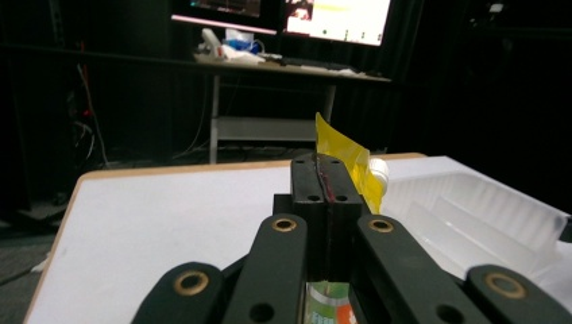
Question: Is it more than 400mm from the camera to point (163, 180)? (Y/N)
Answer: Y

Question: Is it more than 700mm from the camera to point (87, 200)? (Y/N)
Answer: N

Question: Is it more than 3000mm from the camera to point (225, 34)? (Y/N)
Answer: N

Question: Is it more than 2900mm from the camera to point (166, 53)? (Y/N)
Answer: N

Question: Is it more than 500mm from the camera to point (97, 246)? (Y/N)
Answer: N

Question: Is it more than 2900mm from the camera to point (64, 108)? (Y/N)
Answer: N

